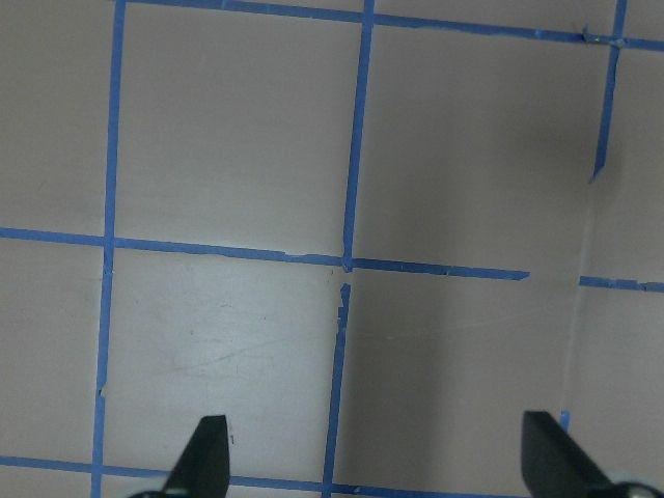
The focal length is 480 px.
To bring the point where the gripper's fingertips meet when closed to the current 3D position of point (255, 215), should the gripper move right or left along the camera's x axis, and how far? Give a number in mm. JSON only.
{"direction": "left", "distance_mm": 91}

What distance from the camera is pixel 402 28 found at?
46.5 cm

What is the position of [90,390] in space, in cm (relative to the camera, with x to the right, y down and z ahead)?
(-25.0, 14.3, 49.3)

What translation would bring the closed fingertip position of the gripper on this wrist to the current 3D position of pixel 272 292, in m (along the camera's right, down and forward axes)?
(-0.075, -0.016, 0.326)

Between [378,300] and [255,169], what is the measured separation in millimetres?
179

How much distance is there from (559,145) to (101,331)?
49.6 cm

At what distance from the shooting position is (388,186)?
0.478 m

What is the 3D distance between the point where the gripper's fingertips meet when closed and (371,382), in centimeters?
34.4

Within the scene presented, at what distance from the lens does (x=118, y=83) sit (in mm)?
467

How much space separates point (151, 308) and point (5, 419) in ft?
0.636

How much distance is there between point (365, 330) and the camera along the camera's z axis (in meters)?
0.490

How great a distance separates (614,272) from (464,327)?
0.162 m

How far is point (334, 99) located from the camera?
47.0cm

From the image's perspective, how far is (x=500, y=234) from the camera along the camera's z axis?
19.02 inches

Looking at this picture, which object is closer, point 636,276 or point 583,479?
point 583,479

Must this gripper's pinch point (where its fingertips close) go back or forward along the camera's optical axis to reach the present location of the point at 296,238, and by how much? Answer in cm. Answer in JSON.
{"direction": "forward", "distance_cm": 32.1}

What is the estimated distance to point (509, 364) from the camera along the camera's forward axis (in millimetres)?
494

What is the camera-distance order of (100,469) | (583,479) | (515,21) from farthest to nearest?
(100,469)
(515,21)
(583,479)

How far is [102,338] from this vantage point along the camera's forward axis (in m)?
0.488

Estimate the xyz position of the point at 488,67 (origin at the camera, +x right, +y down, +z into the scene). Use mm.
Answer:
(150, -179, 469)

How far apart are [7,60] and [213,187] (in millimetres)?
232

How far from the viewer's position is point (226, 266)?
0.483 metres

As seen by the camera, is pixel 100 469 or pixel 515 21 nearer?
pixel 515 21

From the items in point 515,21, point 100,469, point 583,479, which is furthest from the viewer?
point 100,469

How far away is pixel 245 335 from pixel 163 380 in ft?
0.316

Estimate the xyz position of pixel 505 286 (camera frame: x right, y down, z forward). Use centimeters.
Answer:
(17.3, 3.6, 48.7)

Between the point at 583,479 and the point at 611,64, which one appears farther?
the point at 611,64
